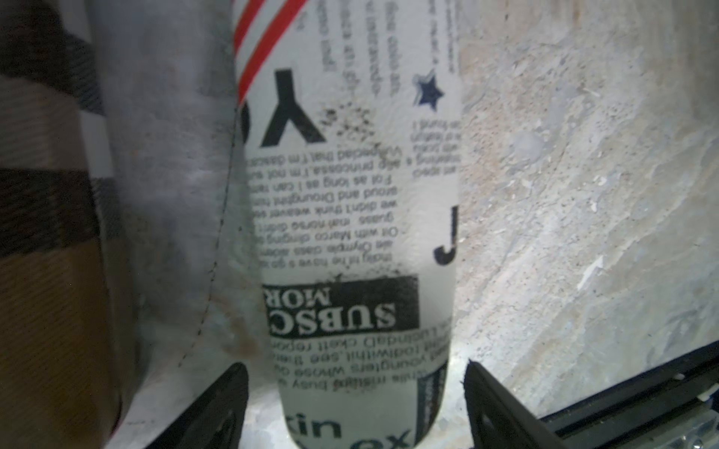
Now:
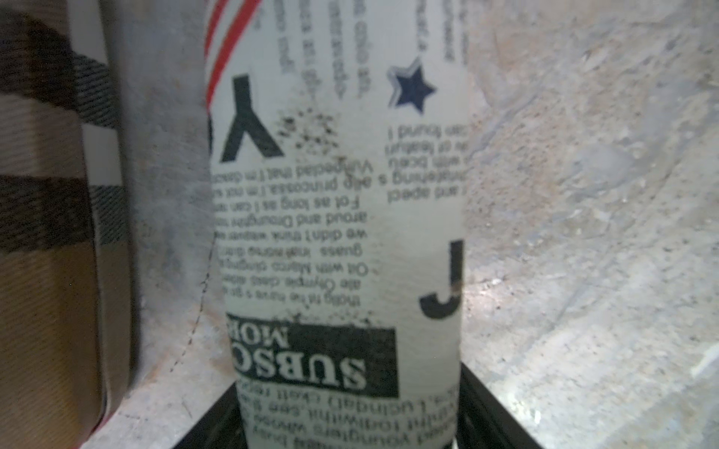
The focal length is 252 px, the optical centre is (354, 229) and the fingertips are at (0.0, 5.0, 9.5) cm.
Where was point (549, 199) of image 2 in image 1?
[495, 173]
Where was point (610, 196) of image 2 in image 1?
[531, 169]
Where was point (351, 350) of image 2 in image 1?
[384, 297]
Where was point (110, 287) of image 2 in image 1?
[116, 285]
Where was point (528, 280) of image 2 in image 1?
[483, 236]
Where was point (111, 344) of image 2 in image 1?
[120, 346]
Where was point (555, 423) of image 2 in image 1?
[502, 340]
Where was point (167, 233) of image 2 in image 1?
[167, 226]
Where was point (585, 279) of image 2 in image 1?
[518, 231]
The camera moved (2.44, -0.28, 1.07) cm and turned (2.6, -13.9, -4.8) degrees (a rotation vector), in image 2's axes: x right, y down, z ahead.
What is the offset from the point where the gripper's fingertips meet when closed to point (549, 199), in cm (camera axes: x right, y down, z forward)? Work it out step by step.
Same point in image 1: (495, 173)
Lens distortion: small
Corrected for the turn = (495, 173) rotated by (-2.6, 13.9, 4.8) degrees = (593, 192)
Disparity in x = 593 - 549 = 44 px
Pixels from centre = 593 - 354 = 239 px
Depth = (focal length × move right - pixels from centre × move ahead) / disparity = (252 × 2.44 - 239 × 1.07) / 44 = (614.88 - 255.73) / 44 = 359.15 / 44 = 8.2 cm
Right of the camera = (x - centre x) × depth / focal length = (549 - 354) × 8.2 / 252 = 6.3 cm
Down from the camera = (y - centre y) × depth / focal length = (199 - 229) × 8.2 / 252 = -1.0 cm
From the fingertips = (right, down, depth) - fingertips = (6.3, -1.0, 8.2) - (0.0, 5.0, 9.5) = (6.3, -6.0, -1.3) cm
Would the fingertips close on that exact spot? no
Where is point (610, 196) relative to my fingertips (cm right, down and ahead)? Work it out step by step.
Same point in image 1: (531, 169)
Lens distortion: small
Corrected for the turn = (531, 169) rotated by (-2.6, 13.9, 4.8) degrees = (647, 189)
Disparity in x = 647 - 610 = 37 px
Pixels from centre = 647 - 354 = 293 px
Depth = (focal length × move right - pixels from centre × move ahead) / disparity = (252 × 2.44 - 293 × 1.07) / 37 = (614.88 - 313.51) / 37 = 301.37 / 37 = 8.1 cm
Right of the camera = (x - centre x) × depth / focal length = (610 - 354) × 8.1 / 252 = 8.2 cm
Down from the camera = (y - centre y) × depth / focal length = (196 - 229) × 8.1 / 252 = -1.1 cm
From the fingertips = (right, down, depth) - fingertips = (8.2, -1.1, 8.1) - (0.0, 5.0, 9.5) = (8.2, -6.1, -1.4) cm
Would the fingertips close on that exact spot? no
